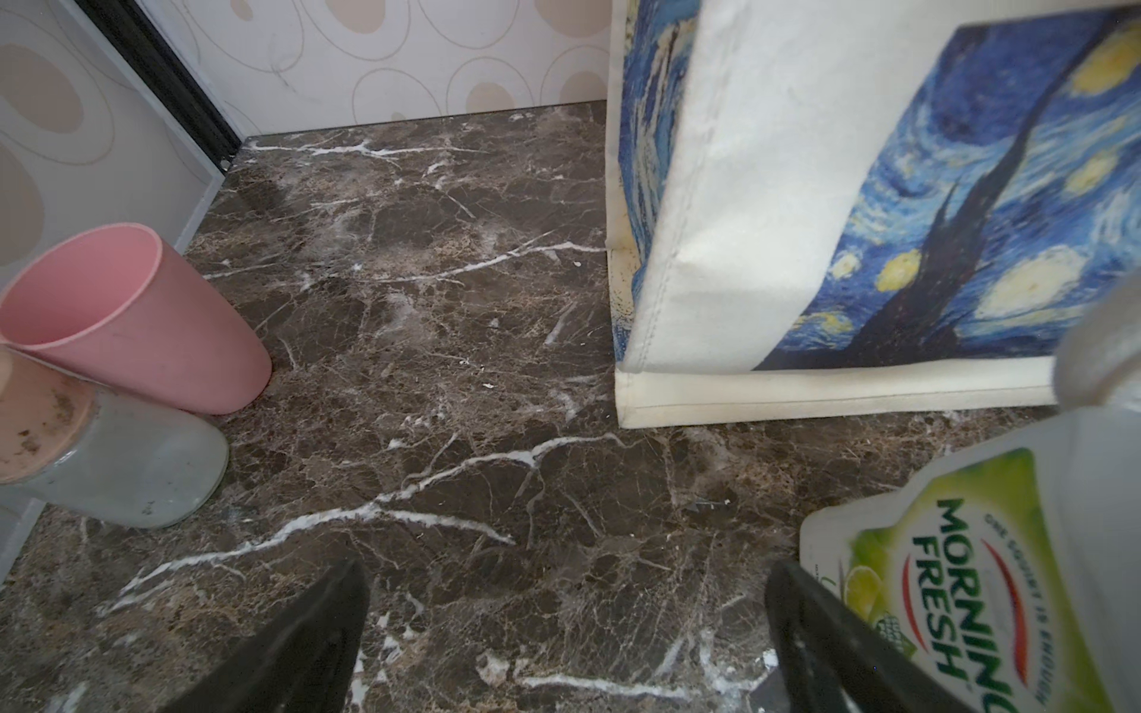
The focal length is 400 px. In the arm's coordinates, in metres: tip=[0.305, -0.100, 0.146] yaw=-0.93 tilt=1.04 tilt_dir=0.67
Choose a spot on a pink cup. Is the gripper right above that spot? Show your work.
Pink cup: pixel (140, 340)
Going straight down, the gripper lands at: (579, 608)
Gap right in the image ≈ -0.222 m
Gap up in the image ≈ 0.109 m
Image right, in the arm's axes = (cos(yaw), sin(yaw)) = (cos(-0.93), sin(-0.93)) = (0.598, -0.802)
Image up, in the arm's axes = (-sin(yaw), cos(yaw)) = (0.802, 0.598)
Move = gap right * image right + gap up * image up = -0.222 * (0.598, -0.802) + 0.109 * (0.802, 0.598) = (-0.045, 0.243) m
New position = tip + move = (0.305, -0.100) + (-0.045, 0.243) = (0.260, 0.143) m
Distance to move = sqrt((-0.045)^2 + 0.243^2) = 0.247 m
Lined up (within 0.02 m)? 0.247 >= 0.02, so no
